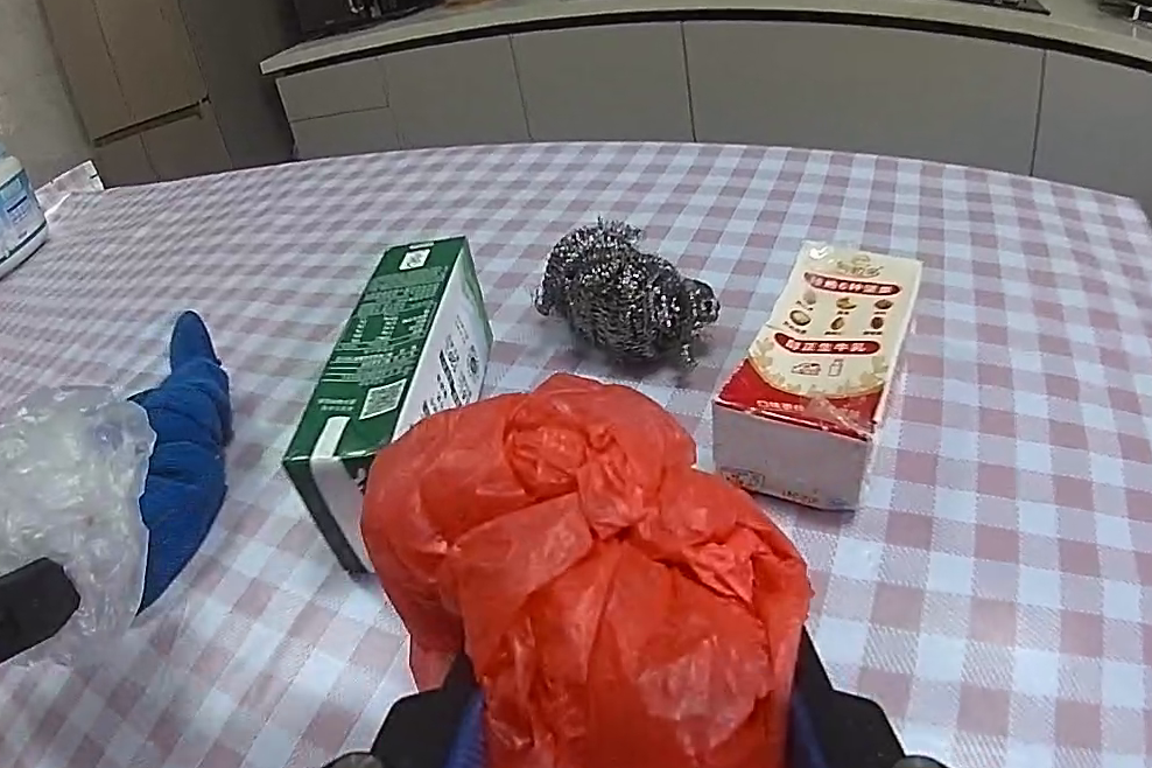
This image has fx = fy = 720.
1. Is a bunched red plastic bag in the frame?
yes
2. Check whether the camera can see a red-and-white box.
yes
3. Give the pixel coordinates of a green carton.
(404, 371)
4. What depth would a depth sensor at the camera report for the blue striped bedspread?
I can't answer that: there isn't a blue striped bedspread in the photo.
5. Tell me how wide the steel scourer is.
about 4.6 cm
